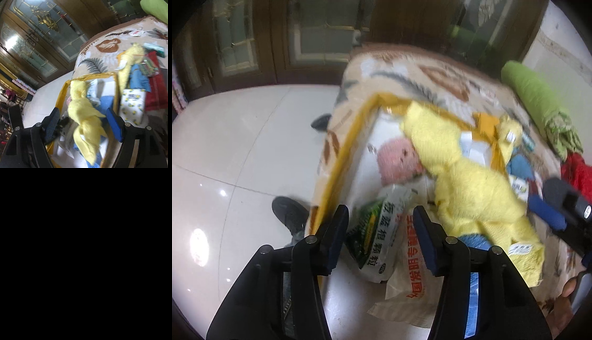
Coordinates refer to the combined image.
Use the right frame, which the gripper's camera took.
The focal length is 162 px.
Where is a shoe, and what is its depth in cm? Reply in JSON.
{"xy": [290, 214], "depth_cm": 44.5}
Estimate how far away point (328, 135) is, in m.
0.219
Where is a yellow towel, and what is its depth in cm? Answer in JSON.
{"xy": [469, 188], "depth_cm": 10.8}
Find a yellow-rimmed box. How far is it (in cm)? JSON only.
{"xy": [353, 136], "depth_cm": 13.5}
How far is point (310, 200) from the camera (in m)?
0.561
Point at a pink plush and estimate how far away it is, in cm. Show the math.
Location: (398, 162)
Endpoints: (386, 142), (406, 181)
Size in the image = sqrt((406 - 386)**2 + (181 - 142)**2) = 44 px
Real size ~ 4.4 cm
Depth = focal length * real size / size in the image = 162 * 4.4 / 44 = 16.2 cm
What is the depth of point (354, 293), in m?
0.110
